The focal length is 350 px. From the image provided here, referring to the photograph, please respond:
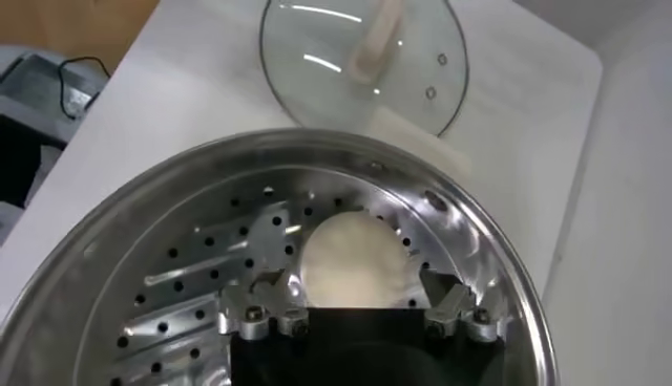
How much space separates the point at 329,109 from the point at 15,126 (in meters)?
0.742

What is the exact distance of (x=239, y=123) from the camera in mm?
417

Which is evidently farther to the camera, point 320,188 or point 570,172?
point 570,172

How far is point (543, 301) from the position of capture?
0.460 metres

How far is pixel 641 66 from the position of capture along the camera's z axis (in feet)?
1.604

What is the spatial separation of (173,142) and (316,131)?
0.266 metres

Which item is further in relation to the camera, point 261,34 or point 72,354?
point 261,34

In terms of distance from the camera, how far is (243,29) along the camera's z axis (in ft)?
1.435

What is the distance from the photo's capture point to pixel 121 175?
381 mm

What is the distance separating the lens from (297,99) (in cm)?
43.1

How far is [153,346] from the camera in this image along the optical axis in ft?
0.749

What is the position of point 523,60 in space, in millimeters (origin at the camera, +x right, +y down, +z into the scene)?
(274, -204, 515)

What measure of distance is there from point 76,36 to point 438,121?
1.199 meters

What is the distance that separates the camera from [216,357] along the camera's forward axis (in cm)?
23.6

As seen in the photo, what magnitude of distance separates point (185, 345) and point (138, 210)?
0.101 metres

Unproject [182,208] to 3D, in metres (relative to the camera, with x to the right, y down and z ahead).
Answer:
(-0.108, 0.008, 0.238)

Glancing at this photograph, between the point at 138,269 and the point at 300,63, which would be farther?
the point at 300,63

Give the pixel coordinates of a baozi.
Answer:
(354, 255)
